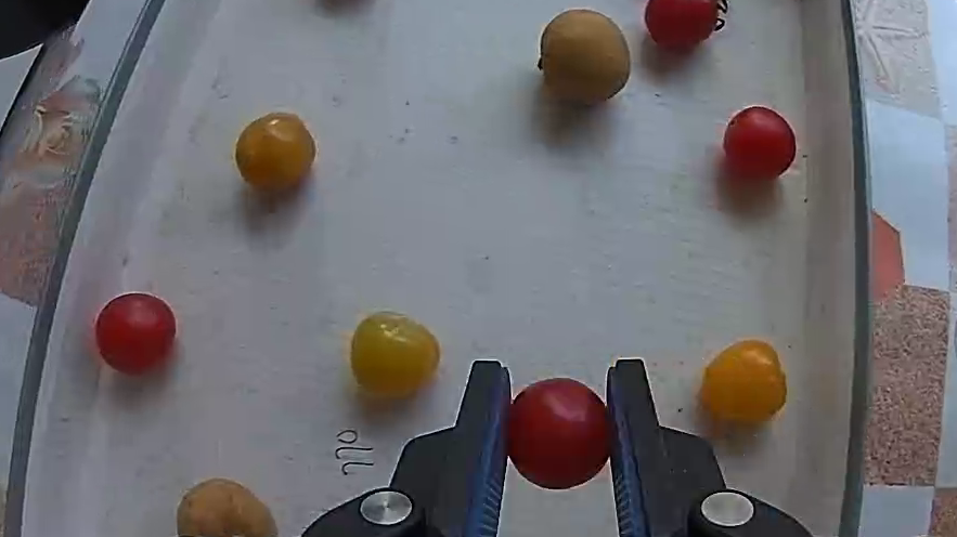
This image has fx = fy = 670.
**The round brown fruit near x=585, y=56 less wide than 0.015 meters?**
No

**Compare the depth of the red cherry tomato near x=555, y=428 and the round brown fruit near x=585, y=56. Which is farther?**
The round brown fruit

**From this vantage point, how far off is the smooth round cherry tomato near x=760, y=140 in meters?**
0.184 meters

